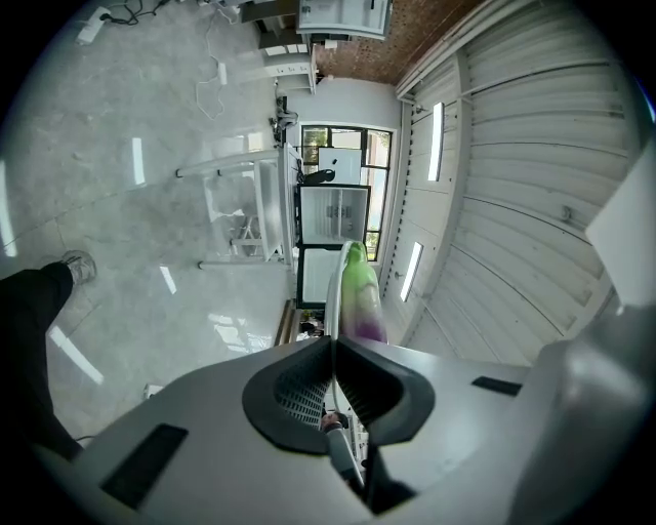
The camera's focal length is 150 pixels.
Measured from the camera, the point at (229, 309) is 1.39 m away.
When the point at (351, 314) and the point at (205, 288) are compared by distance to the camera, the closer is the point at (351, 314).
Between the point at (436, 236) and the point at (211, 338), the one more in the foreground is the point at (211, 338).
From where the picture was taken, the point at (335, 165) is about 2.90 m away.
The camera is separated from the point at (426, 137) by 2.27 m.
